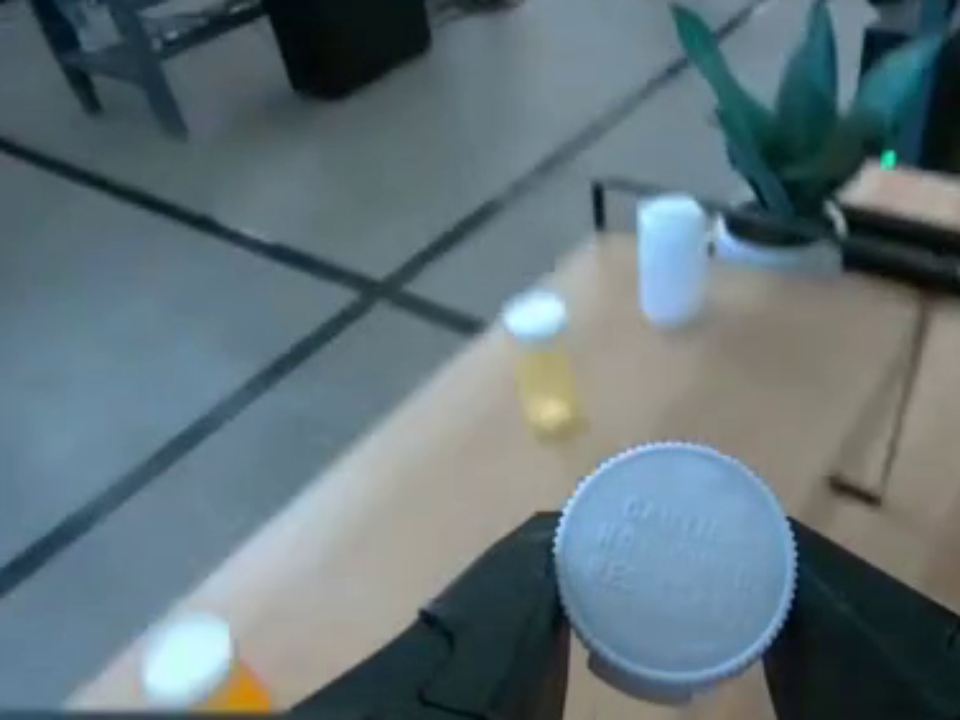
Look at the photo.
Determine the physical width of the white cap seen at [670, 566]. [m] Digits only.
0.026
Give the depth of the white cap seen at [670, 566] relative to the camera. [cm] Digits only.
8.8
